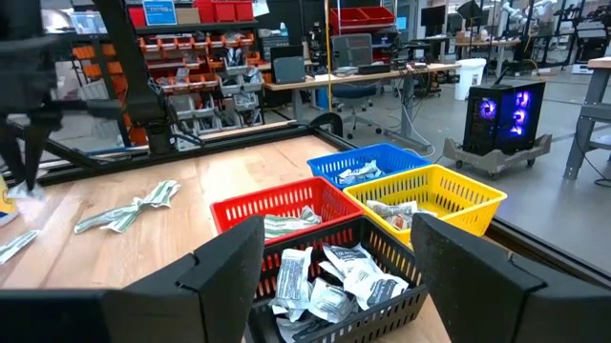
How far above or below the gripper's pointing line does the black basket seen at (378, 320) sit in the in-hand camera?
Down: 136 mm.
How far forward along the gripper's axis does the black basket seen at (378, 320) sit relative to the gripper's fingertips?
90 mm.
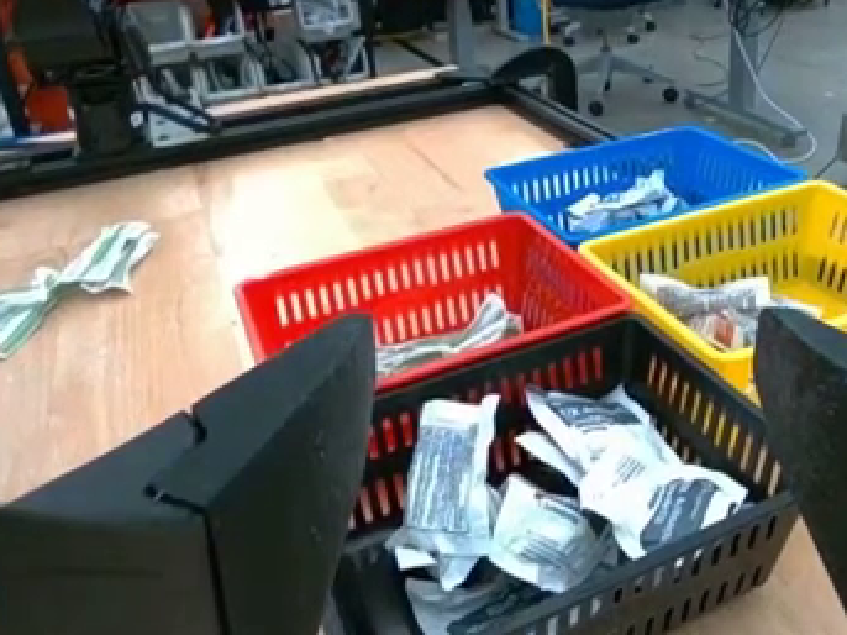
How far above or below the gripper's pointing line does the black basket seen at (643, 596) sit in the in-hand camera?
Down: 136 mm.
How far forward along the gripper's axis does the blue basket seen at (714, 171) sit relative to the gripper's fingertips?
383 mm.
